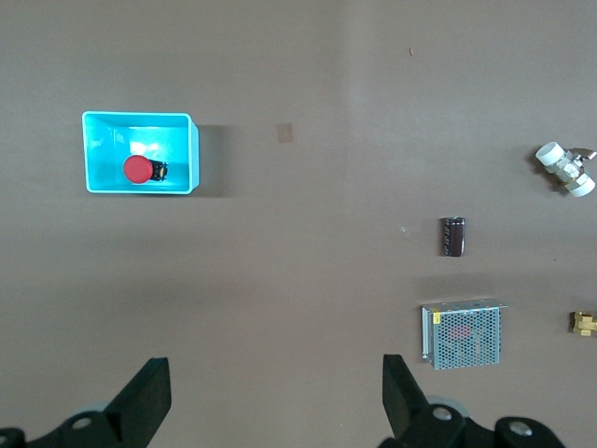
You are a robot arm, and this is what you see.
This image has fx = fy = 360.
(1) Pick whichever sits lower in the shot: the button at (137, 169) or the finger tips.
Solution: The finger tips are lower in the shot.
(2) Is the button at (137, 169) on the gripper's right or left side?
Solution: I'm going with left.
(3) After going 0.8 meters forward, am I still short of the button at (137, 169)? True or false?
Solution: False
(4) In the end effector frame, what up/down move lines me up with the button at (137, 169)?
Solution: 0.113 meters up in the wrist view.
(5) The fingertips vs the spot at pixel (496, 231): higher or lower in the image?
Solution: The fingertips are lower in the image.
